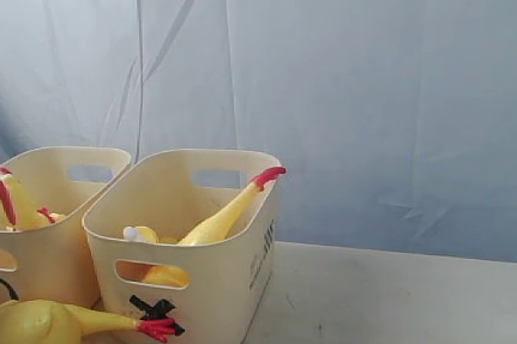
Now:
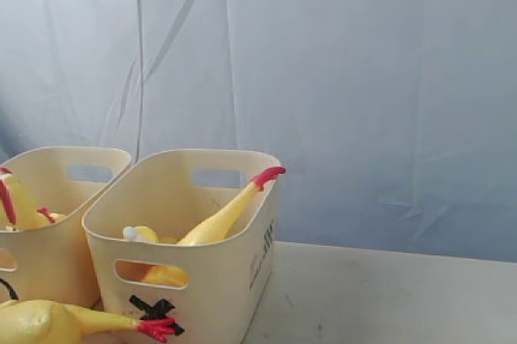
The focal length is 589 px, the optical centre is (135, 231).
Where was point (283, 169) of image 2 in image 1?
[283, 169]
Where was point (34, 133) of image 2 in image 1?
[34, 133]
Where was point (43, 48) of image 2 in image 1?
[43, 48]
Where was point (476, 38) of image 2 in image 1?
[476, 39]
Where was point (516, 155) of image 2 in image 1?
[516, 155]
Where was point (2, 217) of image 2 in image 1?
[3, 217]
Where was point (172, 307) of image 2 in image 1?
[172, 307]
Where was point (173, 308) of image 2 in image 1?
[173, 308]
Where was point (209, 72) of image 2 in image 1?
[209, 72]
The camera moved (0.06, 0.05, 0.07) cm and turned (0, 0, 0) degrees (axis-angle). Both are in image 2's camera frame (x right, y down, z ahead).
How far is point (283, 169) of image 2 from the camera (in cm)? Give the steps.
Match in image 1: (283, 169)
Lens distortion: small
Without the rotation = (283, 169) rotated by (0, 0, 0) degrees = (283, 169)
Parallax in x = 283 - 283 = 0 px, too small to triangulate
Depth by eye ≈ 66.0 cm
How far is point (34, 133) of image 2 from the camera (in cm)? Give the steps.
Match in image 1: (34, 133)
Lens distortion: small
Without the rotation = (34, 133) rotated by (0, 0, 0) degrees = (34, 133)
Parallax in x = 34 - 34 = 0 px, too small to triangulate
Depth by eye ≈ 115.6 cm
